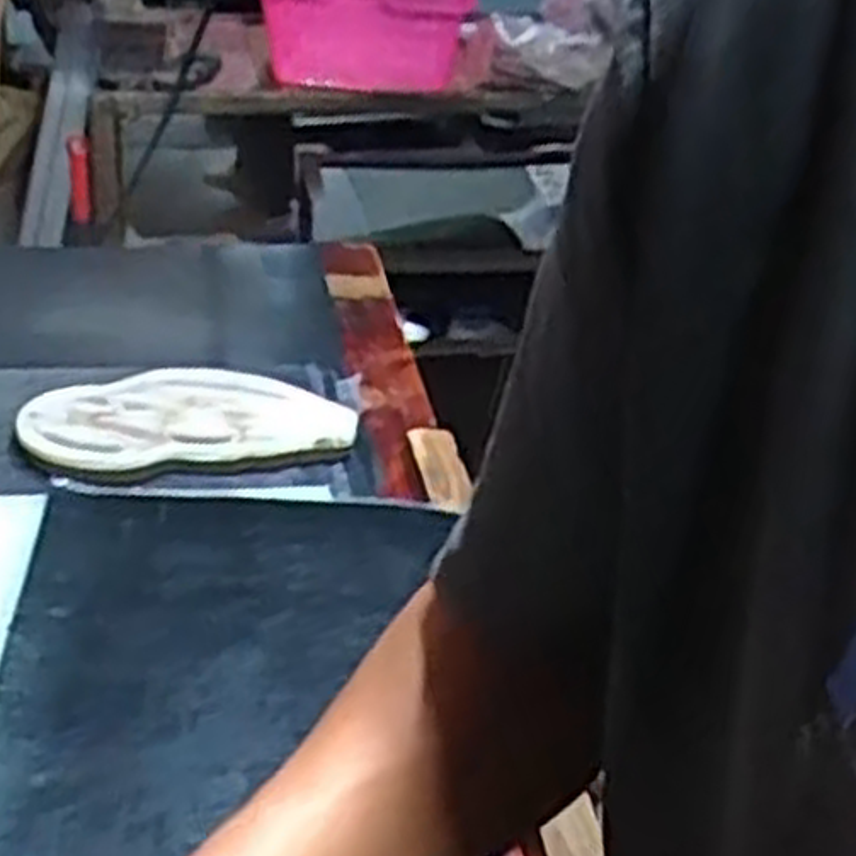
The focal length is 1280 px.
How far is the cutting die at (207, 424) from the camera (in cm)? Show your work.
Opposite edges: (14, 437), (354, 409)
Physical span: about 24.2 cm
Apparent span = sqrt((354 - 14)^2 + (437 - 409)^2) = 341 px
Depth = focal length * physical span / apparent span = 1280 * 24.2 / 341 = 90.8 cm
